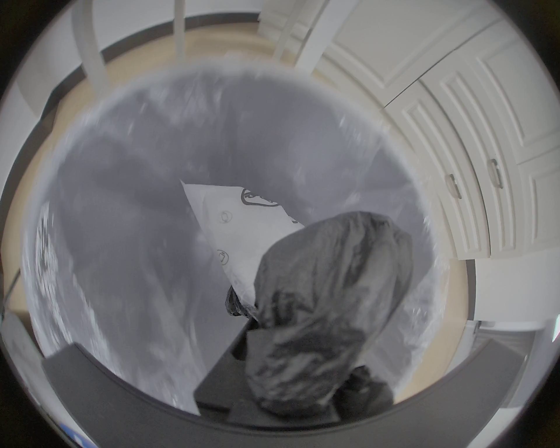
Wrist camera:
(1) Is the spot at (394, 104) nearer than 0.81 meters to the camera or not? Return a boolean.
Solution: True
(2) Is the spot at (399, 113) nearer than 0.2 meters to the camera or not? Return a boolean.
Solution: False
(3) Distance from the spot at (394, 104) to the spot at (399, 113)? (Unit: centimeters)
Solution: 3.9 centimeters.
